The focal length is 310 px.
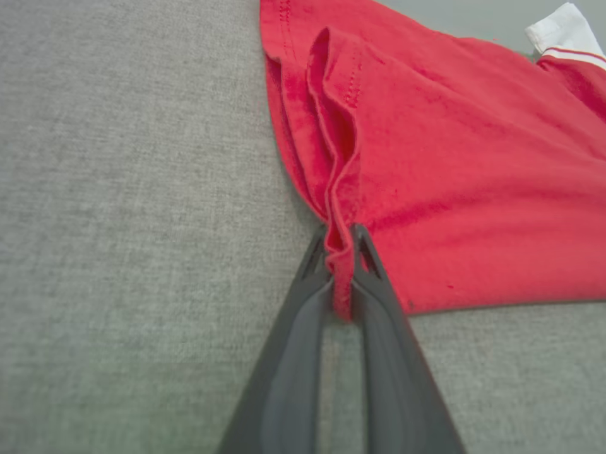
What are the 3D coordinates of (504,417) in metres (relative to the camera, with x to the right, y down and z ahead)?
(0.065, 0.062, 0.095)

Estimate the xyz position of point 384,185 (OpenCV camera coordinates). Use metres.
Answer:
(0.035, -0.018, 0.129)

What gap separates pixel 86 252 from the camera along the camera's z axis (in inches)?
3.67

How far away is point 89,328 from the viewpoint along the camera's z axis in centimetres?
8.5

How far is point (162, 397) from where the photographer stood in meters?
0.08

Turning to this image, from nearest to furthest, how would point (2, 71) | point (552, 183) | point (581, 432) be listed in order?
point (581, 432)
point (2, 71)
point (552, 183)

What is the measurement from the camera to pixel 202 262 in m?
0.10

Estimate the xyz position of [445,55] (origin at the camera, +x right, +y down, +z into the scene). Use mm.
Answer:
(99, -120, 202)

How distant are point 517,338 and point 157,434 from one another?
4.69 inches

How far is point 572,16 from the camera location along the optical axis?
286 millimetres

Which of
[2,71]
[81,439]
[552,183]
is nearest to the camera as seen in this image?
[81,439]

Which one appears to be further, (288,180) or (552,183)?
(552,183)

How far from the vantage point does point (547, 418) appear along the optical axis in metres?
0.10

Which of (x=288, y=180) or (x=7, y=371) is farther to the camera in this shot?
(x=288, y=180)

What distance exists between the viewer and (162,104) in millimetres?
127

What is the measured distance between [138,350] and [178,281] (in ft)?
0.07

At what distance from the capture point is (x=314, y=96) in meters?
0.14

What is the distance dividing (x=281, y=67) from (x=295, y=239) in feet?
0.31

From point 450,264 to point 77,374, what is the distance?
0.12 meters

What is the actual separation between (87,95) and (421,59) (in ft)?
0.59

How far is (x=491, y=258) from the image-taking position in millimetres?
126

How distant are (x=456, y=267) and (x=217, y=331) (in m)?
0.09
